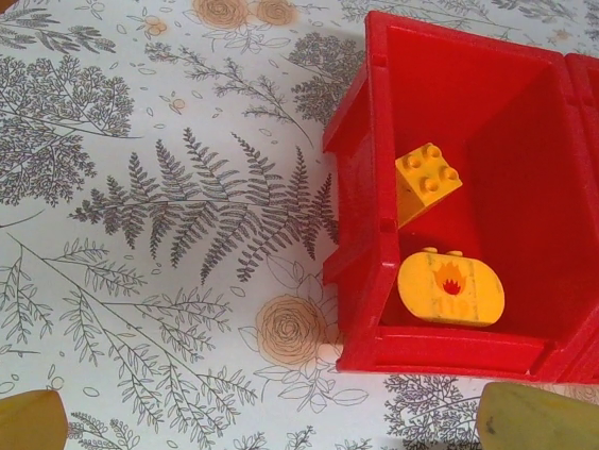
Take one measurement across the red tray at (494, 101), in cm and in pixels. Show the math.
True size ≈ 18.0 cm
Edge pixels: (460, 33), (460, 373)
Size in pixels = 373 - 33 = 340 px
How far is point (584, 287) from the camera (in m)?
0.196
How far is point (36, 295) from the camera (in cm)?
21.4
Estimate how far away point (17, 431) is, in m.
0.079
